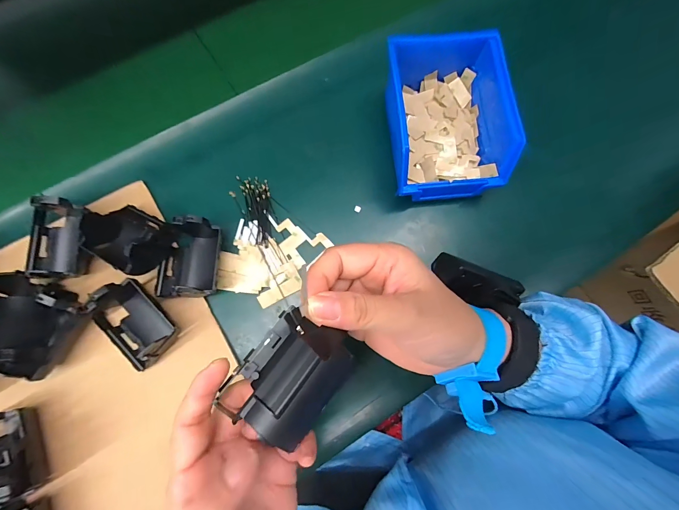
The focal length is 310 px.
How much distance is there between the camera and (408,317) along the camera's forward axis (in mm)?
157

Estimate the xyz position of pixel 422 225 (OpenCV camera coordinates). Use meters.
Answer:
(0.089, -0.032, 0.328)

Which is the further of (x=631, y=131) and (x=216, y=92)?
(x=631, y=131)

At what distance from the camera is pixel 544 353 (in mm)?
204

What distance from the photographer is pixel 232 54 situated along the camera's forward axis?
40.2 centimetres

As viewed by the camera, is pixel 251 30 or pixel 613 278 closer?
pixel 251 30

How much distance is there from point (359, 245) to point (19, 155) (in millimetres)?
546

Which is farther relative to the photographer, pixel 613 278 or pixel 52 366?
pixel 613 278

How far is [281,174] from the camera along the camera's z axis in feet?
1.07

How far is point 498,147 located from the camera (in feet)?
0.97

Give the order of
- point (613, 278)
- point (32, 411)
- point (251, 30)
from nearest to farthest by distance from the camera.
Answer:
point (32, 411)
point (251, 30)
point (613, 278)

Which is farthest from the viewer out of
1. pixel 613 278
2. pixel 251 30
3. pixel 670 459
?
pixel 613 278

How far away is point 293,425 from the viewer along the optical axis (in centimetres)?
16.8

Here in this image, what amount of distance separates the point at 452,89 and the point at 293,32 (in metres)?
0.24

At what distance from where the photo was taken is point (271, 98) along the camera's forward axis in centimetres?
33.6

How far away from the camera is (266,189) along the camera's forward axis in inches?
12.63

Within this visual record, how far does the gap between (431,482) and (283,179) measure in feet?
0.96

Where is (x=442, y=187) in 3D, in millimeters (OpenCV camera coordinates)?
(100, -66, 297)

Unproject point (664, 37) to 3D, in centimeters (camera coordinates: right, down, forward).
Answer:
(56.8, -38.0, 53.5)

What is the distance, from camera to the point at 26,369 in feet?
0.81

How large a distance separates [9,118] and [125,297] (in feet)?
1.13

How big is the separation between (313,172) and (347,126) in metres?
0.07

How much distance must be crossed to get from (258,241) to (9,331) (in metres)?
0.21
